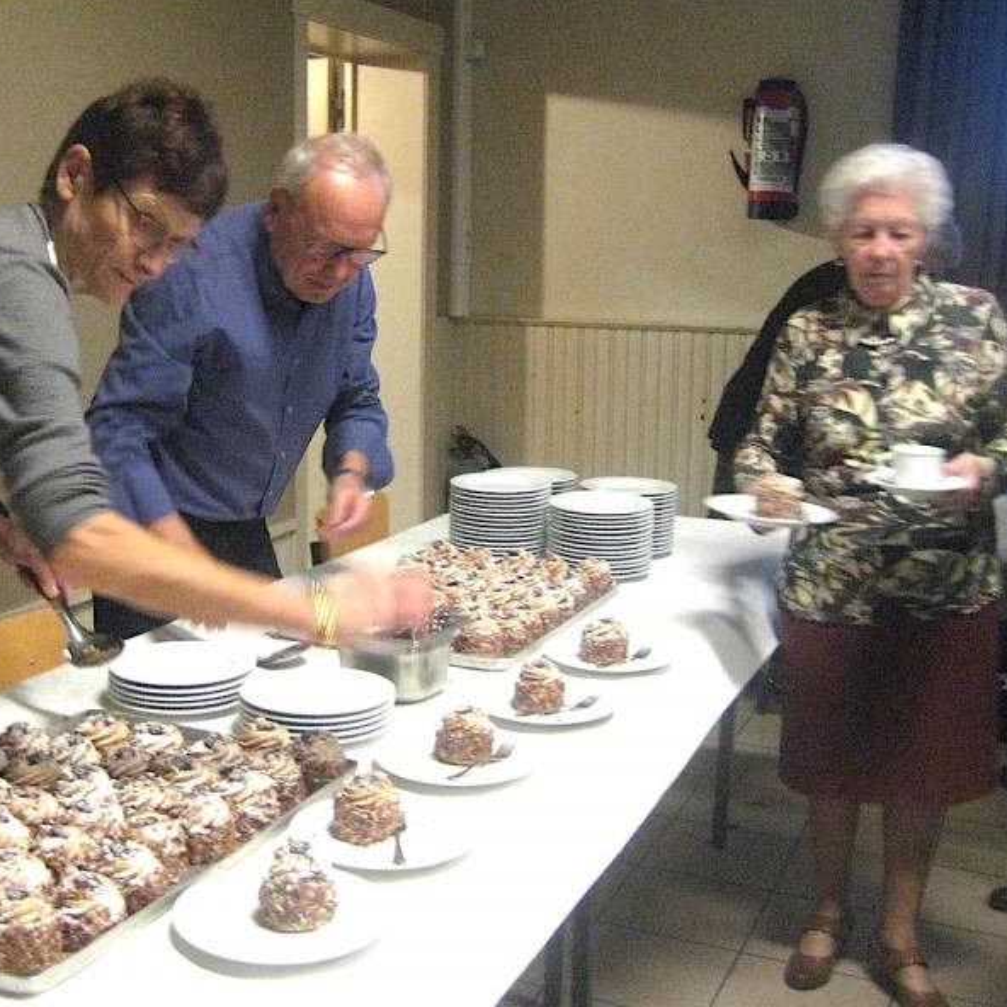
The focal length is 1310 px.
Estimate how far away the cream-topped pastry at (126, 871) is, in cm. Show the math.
Edges: (103, 839), (155, 899)
Real size ~ 7.3 cm
Apparent size = sqrt((155 - 103)**2 + (899 - 839)**2) = 79 px
Distance from the camera = focal length * real size / apparent size = 1310 * 7.3 / 79 = 121.1 cm
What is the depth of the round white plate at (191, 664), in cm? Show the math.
Edges: (109, 664), (254, 664)
Real size ~ 20.2 cm
Apparent size = 254 - 109 = 145 px
Distance from the camera = focal length * real size / apparent size = 1310 * 20.2 / 145 = 182.5 cm
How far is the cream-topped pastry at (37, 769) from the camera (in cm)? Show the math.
Edges: (5, 772), (62, 771)
Real size ~ 6.1 cm
Apparent size = sqrt((62 - 5)**2 + (772 - 771)**2) = 57 px
Distance from the camera = focal length * real size / apparent size = 1310 * 6.1 / 57 = 140.2 cm
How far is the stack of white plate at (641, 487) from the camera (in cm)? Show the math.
Edges: (590, 477), (670, 555)
Real size ~ 23.3 cm
Apparent size = sqrt((670 - 590)**2 + (555 - 477)**2) = 112 px
Distance from the camera = focal length * real size / apparent size = 1310 * 23.3 / 112 = 272.5 cm
